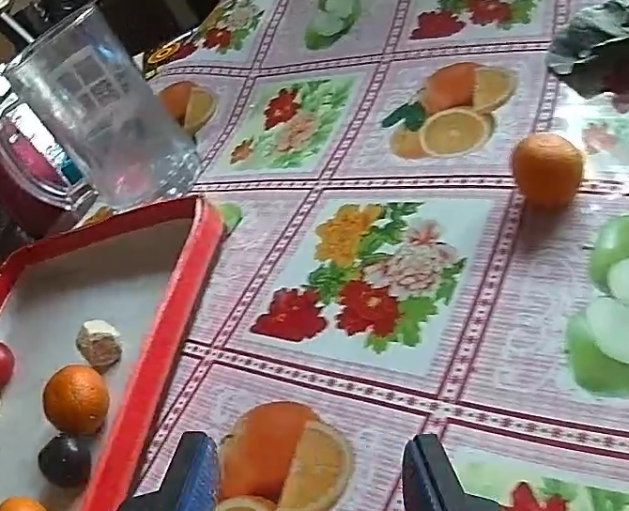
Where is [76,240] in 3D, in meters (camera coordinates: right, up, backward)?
(-0.170, 0.012, -0.390)

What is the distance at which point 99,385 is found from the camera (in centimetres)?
27.1

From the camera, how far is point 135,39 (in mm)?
1505

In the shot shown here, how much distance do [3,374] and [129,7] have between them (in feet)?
4.682

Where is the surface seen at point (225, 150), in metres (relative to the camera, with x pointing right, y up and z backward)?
(-0.067, 0.080, -0.432)

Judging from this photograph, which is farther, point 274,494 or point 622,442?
point 274,494

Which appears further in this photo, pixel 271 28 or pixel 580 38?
pixel 271 28

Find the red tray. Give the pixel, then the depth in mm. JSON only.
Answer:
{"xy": [139, 404], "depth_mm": 247}

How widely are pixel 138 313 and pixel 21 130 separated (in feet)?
1.078

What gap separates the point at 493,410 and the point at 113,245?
0.915 feet

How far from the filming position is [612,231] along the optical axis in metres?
0.225

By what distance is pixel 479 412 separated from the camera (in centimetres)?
19.8

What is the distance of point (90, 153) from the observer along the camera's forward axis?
385 mm

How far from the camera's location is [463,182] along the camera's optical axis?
28.7 centimetres

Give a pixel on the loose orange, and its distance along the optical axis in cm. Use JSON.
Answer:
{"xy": [548, 170], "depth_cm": 23.4}

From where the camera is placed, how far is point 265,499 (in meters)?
0.210

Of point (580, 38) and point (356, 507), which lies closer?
point (356, 507)

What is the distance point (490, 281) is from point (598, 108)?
12.8cm

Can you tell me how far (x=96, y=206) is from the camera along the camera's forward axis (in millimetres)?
478
